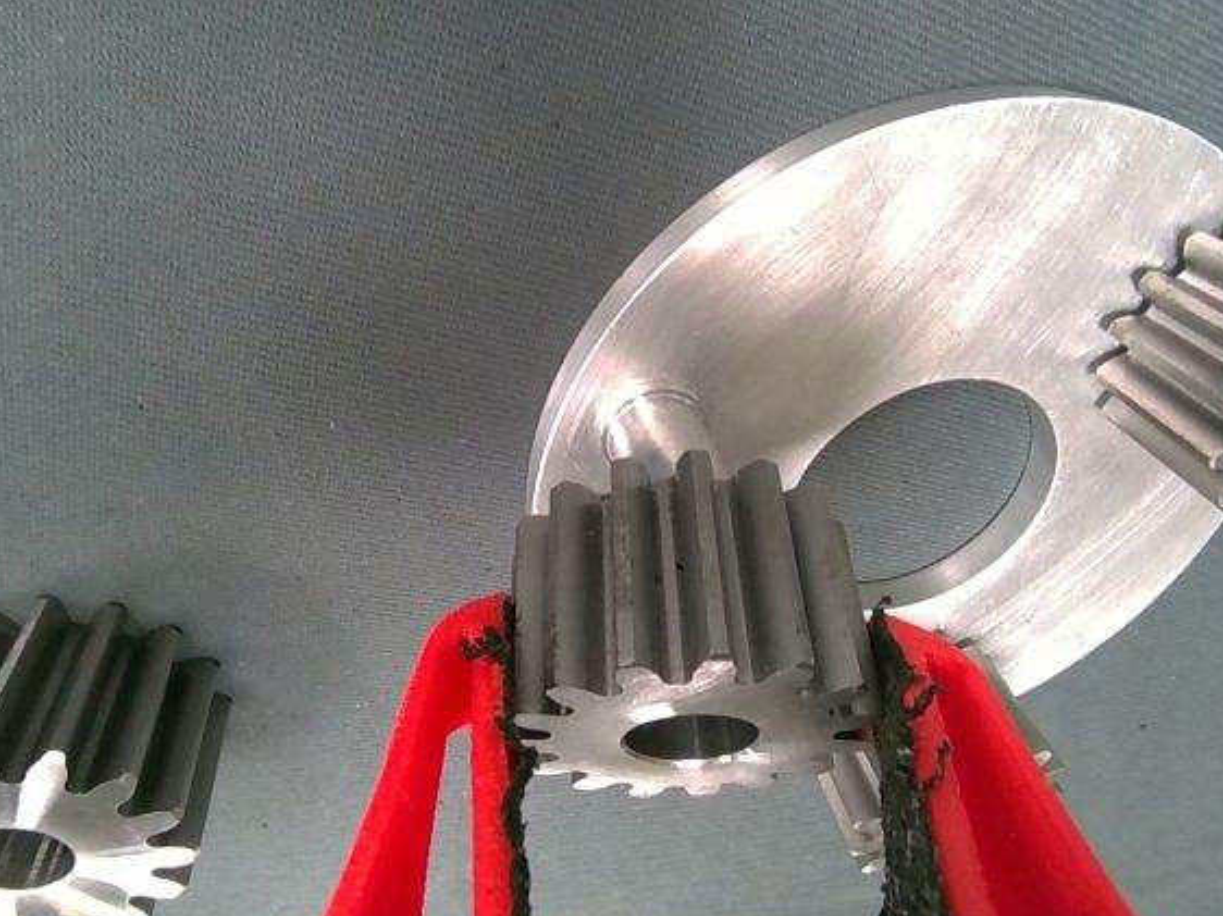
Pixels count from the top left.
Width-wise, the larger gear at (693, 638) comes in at 0.036m.
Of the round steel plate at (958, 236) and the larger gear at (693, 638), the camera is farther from the round steel plate.
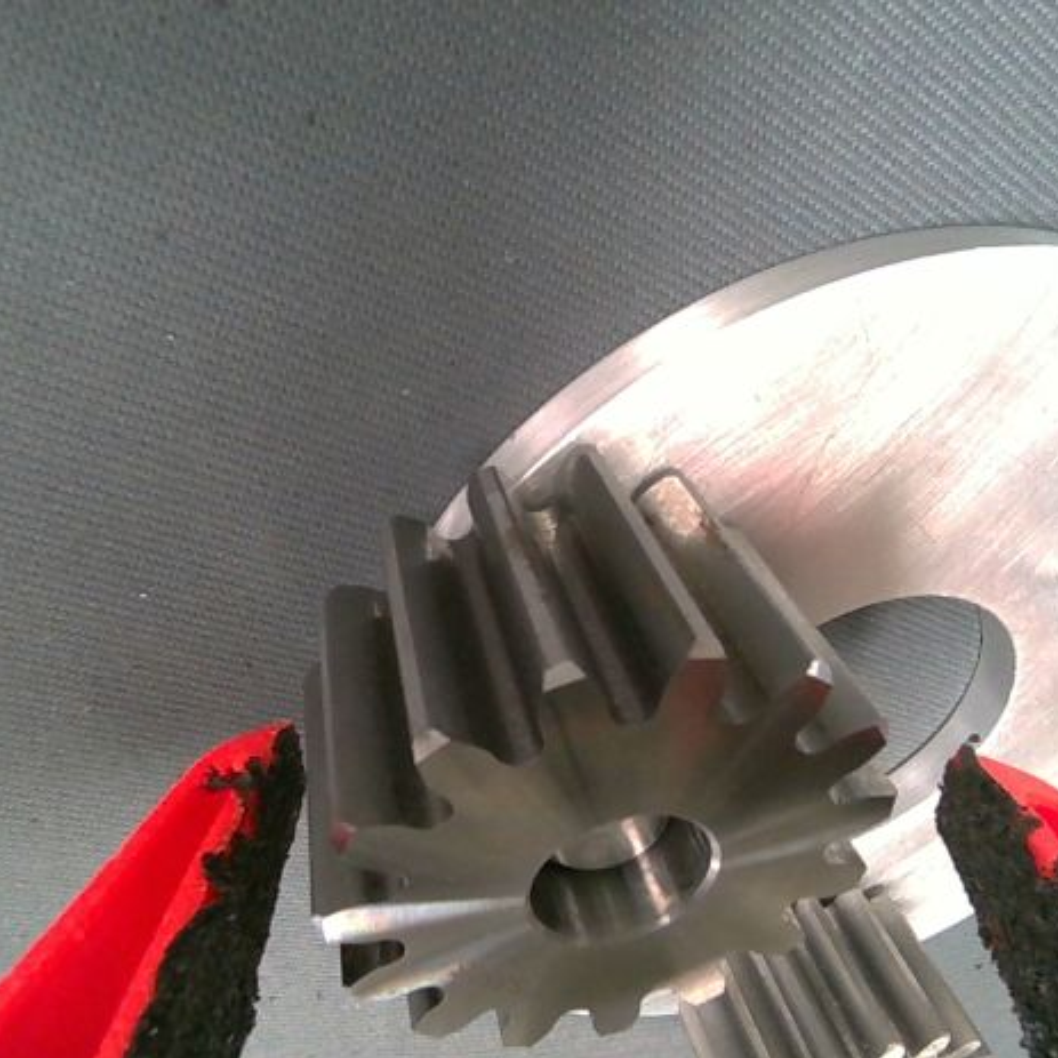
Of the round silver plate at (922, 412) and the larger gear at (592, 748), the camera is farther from the round silver plate.
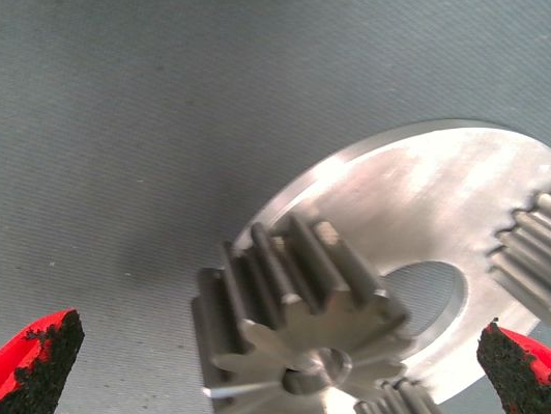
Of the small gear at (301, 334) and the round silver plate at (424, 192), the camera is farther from the round silver plate.
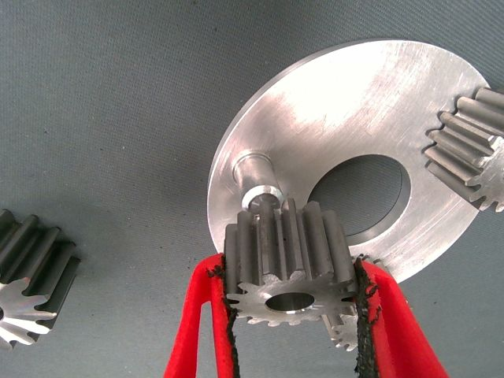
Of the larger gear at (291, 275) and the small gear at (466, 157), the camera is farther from the small gear.
